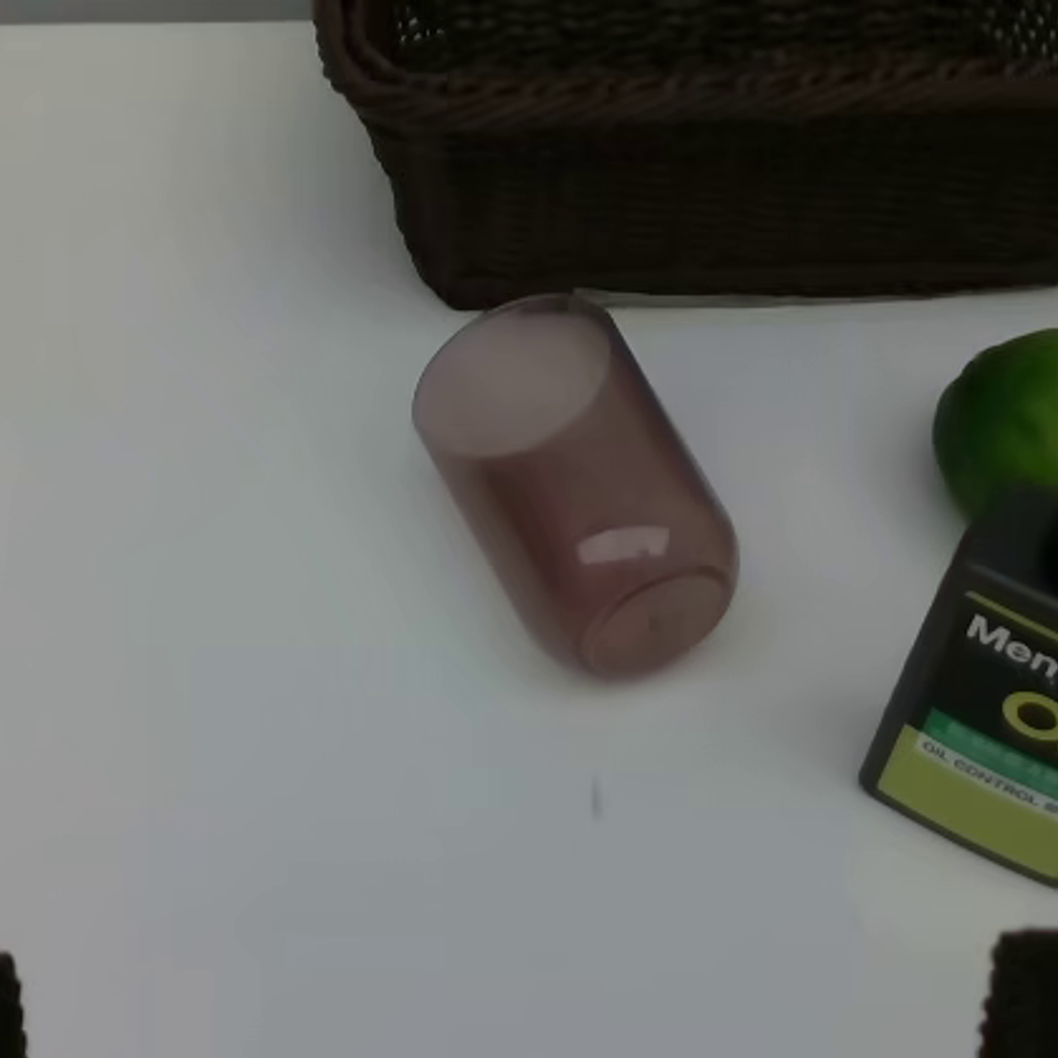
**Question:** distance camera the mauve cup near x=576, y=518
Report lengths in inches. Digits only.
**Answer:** 16.0

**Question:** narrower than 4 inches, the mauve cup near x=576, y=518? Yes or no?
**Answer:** Yes.

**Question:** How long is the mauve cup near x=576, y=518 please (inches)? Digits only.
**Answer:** 4.4

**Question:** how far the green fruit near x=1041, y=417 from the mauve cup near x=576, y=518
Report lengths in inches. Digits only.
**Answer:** 5.6

